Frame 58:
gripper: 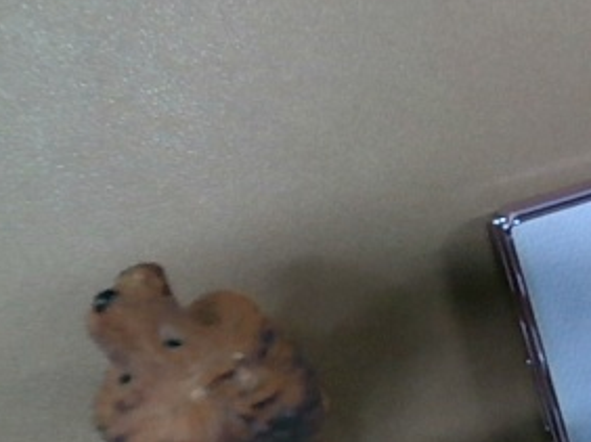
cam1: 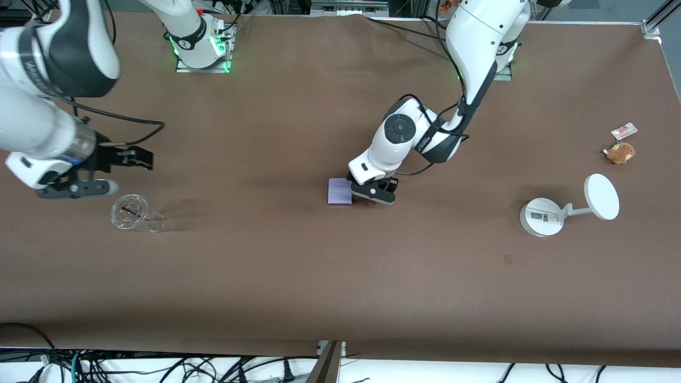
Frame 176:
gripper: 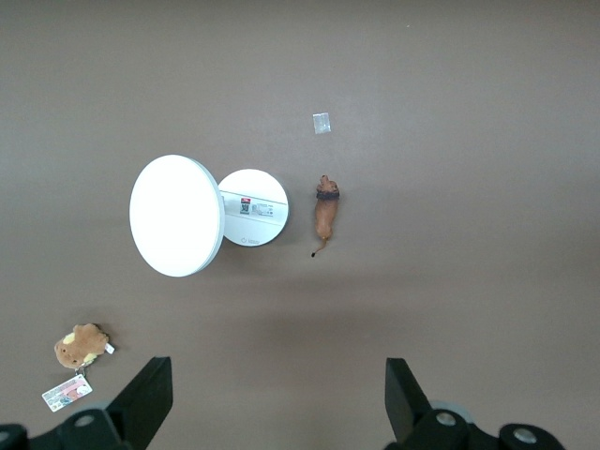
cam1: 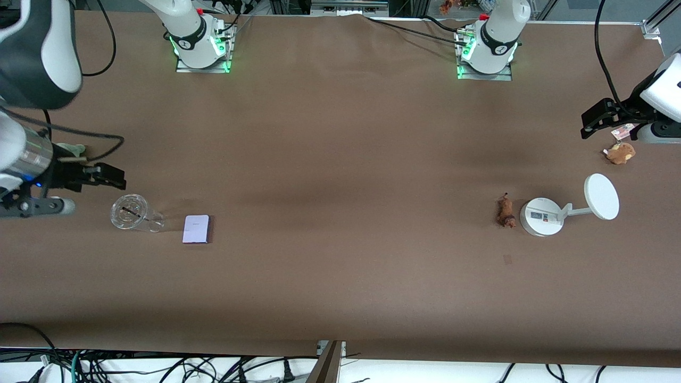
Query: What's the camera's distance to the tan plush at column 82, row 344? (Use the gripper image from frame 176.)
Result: 58.3 centimeters.
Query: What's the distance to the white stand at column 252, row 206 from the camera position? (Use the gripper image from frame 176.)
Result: 55.4 centimeters.
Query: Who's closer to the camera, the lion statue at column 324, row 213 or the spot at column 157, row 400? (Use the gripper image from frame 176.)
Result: The spot at column 157, row 400.
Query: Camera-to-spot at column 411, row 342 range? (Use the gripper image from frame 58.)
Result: 18.5 centimeters.
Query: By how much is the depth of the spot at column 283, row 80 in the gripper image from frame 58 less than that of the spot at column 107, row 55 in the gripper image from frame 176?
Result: 38.5 centimeters.
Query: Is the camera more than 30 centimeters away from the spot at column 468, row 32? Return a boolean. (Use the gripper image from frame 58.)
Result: False
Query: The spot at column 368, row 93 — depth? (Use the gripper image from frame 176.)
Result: 55.6 centimeters.
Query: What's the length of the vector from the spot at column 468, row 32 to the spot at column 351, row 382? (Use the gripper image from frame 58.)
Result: 8.4 centimeters.
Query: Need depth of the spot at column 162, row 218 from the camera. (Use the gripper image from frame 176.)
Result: 35.0 centimeters.
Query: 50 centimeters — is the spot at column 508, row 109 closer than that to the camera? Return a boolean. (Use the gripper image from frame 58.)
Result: True
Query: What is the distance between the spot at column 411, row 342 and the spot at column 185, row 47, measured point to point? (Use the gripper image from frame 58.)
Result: 8.3 centimeters.
